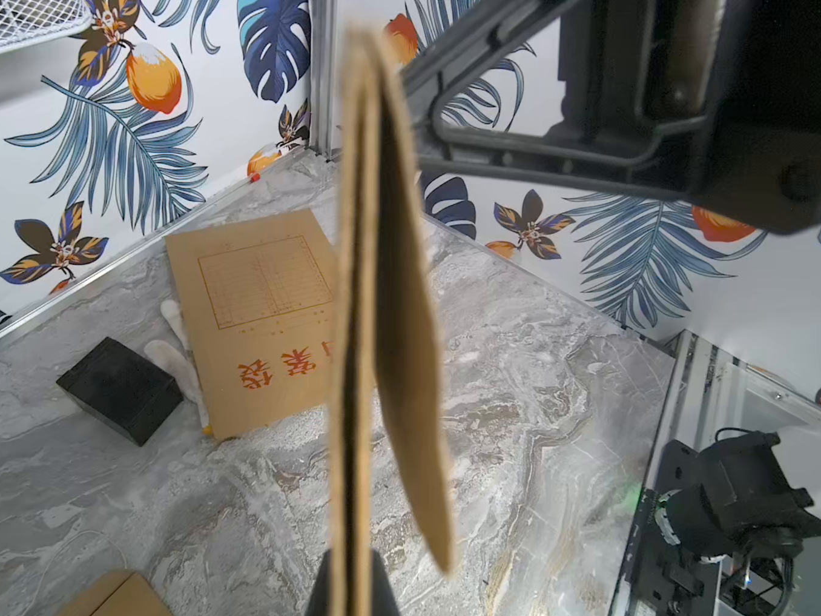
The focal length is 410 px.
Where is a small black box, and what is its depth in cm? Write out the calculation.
Location: (120, 390)
Edges: (80, 360), (165, 419)
Apparent span = sqrt((165 - 80)^2 + (419 - 360)^2) = 103 px
True span: about 10.7 cm
Depth = focal length * true span / apparent span = 410 * 10.7 / 103 = 42.6 cm
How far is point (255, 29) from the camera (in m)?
0.589
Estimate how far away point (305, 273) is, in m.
0.603
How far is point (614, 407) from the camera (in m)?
0.542
